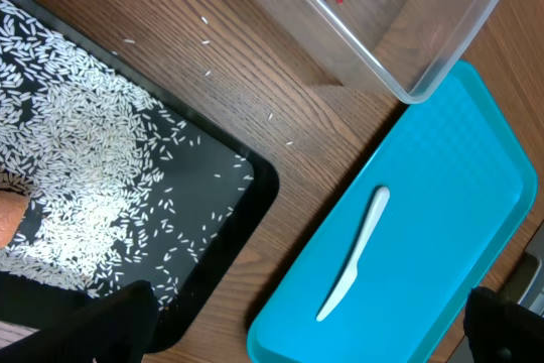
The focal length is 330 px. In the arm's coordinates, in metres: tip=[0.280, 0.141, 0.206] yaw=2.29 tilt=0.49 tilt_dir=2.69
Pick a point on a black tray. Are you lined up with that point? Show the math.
Black tray: pixel (31, 304)
Where the gripper would land: (199, 160)
Error right in the image ≈ -0.127 m
Error up in the image ≈ -0.092 m
Image right, in the arm's axes = (cos(yaw), sin(yaw)) = (cos(2.29), sin(2.29)) = (-0.659, 0.752)
Image up, in the arm's axes = (-sin(yaw), cos(yaw)) = (-0.752, -0.659)
Move = error right × image right + error up × image up = -0.127 × (-0.659, 0.752) + (-0.092) × (-0.752, -0.659) = (0.153, -0.035) m
New position = tip + move = (0.280, 0.141) + (0.153, -0.035) = (0.433, 0.106) m
Length of the move = √(0.153² + (-0.035)²) = 0.157 m
Lined up (within 0.02 m)? 0.157 ≥ 0.02, so no
